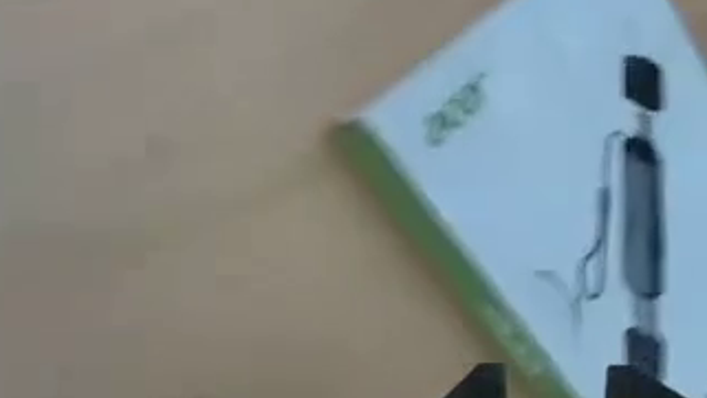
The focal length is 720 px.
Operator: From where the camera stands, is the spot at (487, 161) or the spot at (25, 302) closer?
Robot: The spot at (25, 302).
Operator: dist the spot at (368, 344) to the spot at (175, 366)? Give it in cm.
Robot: 3.7 cm.
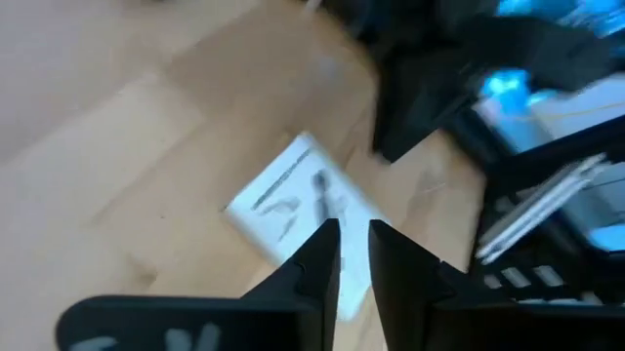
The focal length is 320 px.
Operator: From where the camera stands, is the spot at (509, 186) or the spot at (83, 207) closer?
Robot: The spot at (83, 207).
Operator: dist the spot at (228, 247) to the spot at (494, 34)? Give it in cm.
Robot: 19.1 cm.
